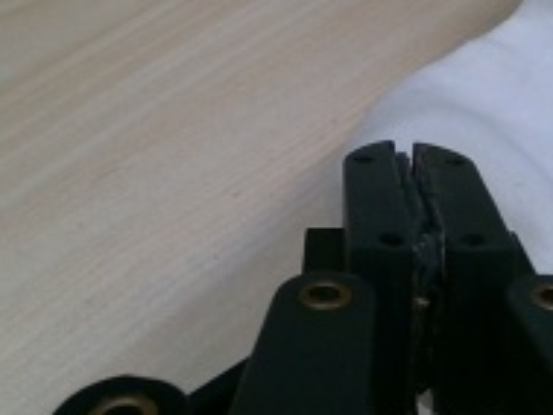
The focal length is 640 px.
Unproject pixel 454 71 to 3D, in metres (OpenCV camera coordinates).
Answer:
(0.042, -0.032, 0.145)

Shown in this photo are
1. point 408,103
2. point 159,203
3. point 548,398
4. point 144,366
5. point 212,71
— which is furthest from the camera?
point 212,71

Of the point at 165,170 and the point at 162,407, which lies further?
the point at 165,170

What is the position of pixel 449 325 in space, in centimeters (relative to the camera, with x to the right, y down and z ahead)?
(2.1, 1.5, 7.8)

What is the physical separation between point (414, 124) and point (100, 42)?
4.75 inches

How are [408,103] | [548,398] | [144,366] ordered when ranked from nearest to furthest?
1. [548,398]
2. [408,103]
3. [144,366]

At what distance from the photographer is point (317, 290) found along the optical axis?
0.072 meters

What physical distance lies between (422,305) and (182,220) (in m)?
0.105

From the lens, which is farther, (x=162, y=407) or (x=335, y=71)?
(x=335, y=71)

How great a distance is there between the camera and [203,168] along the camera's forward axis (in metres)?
0.184

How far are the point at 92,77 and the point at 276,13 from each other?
2.51 inches

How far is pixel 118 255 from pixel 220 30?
3.31 inches

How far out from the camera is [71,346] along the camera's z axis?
0.159 meters

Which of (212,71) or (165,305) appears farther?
(212,71)

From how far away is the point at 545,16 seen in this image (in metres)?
0.157

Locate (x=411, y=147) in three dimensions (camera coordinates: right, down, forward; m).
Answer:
(0.026, -0.011, 0.119)

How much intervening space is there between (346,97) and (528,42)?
6.1 cm

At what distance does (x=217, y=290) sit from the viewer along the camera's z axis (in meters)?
0.166

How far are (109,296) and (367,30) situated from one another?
119 millimetres

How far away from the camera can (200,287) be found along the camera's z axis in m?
0.166

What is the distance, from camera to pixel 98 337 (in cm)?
16.0

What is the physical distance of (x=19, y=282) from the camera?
0.167 m

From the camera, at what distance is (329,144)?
0.619ft
